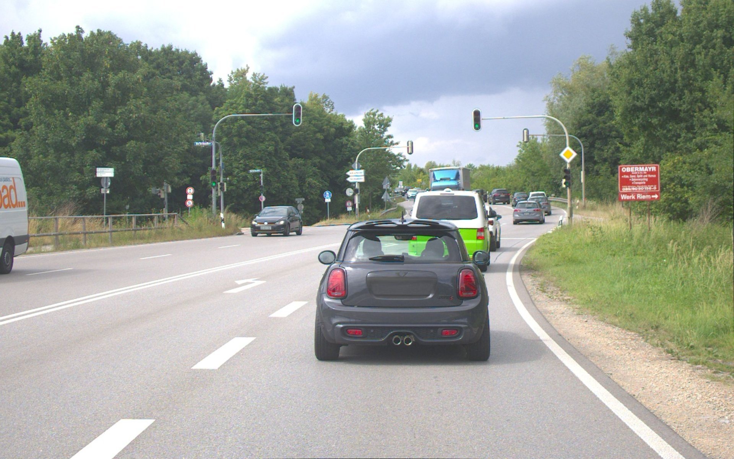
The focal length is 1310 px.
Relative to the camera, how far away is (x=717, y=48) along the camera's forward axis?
55.8 metres

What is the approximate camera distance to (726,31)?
56.4 meters

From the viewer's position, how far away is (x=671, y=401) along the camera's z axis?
1079 cm

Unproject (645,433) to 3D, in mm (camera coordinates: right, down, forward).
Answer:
(1917, 1411, 8935)

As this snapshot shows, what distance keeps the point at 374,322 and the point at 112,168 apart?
168 feet

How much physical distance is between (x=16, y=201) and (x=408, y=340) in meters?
18.5

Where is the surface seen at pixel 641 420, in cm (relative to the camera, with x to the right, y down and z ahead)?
(202, 141, 954)

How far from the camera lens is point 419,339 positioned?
12.4 metres

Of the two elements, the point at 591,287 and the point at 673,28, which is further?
the point at 673,28

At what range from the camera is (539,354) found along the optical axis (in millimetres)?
13869

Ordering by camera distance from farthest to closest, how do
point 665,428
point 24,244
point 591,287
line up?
1. point 24,244
2. point 591,287
3. point 665,428

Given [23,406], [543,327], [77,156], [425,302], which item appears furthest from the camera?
[77,156]

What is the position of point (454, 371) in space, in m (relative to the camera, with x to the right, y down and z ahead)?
(0.85, 1.38, 12.39)

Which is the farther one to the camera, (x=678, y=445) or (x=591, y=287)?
(x=591, y=287)

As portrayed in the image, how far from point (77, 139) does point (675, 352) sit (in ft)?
174

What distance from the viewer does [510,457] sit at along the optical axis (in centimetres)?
815

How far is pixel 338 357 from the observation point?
41.1 feet

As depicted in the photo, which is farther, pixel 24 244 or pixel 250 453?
pixel 24 244

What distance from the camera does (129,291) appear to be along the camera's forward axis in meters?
24.0

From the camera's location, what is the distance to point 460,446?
8485 millimetres

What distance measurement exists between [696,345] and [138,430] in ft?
25.0

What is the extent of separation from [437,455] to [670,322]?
32.9ft

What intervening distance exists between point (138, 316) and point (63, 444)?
980cm
